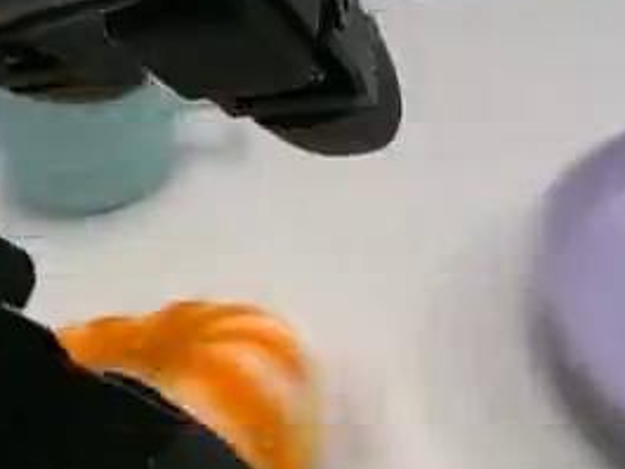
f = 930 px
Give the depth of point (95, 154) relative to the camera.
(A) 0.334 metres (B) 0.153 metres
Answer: A
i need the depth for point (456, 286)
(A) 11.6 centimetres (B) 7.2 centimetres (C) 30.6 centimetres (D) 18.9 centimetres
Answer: C
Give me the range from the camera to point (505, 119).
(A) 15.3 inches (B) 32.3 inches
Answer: A
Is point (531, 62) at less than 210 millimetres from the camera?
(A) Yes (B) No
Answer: B
